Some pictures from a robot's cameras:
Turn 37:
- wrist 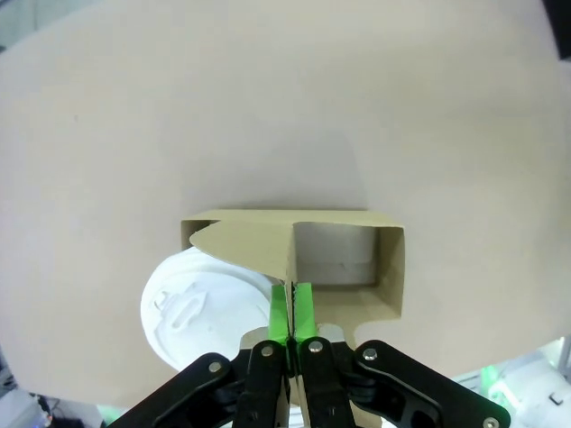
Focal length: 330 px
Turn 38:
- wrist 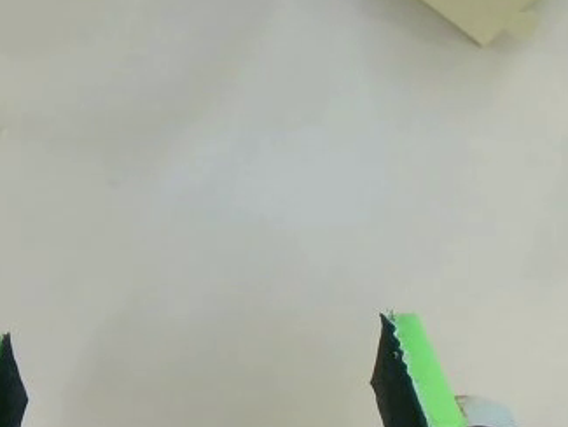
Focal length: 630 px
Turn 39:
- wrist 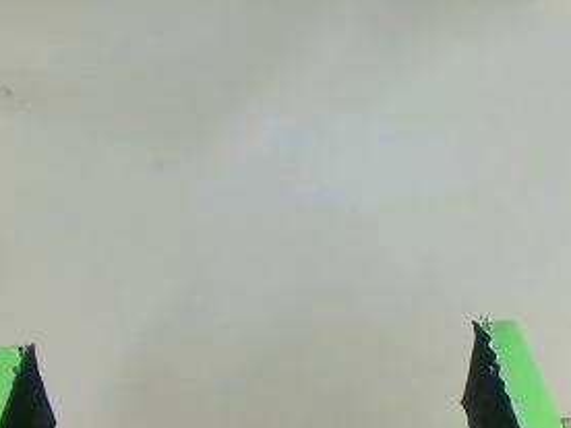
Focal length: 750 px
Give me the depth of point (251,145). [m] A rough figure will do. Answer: 0.37
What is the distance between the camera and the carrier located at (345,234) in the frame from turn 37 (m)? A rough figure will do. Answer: 0.36
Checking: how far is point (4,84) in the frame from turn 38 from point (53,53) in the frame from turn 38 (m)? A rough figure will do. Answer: 0.04
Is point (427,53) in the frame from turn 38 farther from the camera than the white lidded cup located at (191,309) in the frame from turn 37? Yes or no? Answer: yes
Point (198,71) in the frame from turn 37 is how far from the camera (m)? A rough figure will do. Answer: 0.35
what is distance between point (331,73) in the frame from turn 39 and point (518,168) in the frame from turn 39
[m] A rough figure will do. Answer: 0.11
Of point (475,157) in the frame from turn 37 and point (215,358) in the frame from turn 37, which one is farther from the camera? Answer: point (475,157) in the frame from turn 37
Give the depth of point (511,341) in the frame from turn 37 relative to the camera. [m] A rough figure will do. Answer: 0.39
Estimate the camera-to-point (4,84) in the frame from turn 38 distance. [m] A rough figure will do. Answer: 0.36
